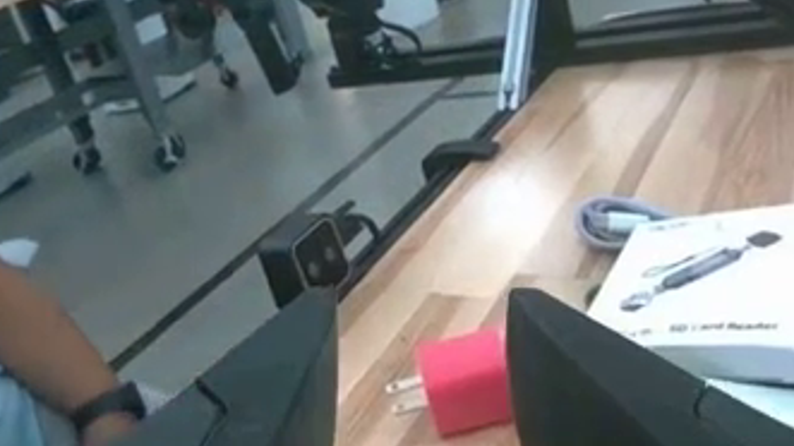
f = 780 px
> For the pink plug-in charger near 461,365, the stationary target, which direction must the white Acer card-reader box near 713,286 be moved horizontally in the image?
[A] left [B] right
A
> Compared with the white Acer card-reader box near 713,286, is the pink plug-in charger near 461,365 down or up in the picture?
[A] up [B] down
B
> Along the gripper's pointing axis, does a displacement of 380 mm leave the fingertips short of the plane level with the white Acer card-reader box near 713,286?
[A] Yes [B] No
B
